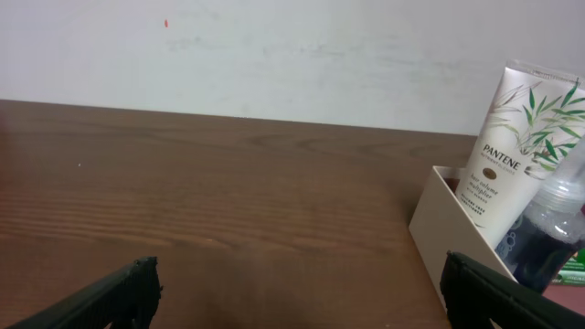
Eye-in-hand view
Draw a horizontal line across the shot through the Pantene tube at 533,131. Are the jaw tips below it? Yes.
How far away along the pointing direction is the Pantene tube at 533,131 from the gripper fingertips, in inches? Approximately 5.3 in.
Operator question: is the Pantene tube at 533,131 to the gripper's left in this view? No.
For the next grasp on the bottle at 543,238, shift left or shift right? Going by the photo, right.
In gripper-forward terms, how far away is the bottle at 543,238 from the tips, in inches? Estimated 4.7 in.
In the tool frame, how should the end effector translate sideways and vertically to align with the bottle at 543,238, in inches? Shift 8.1 in to the right and 3.5 in down.
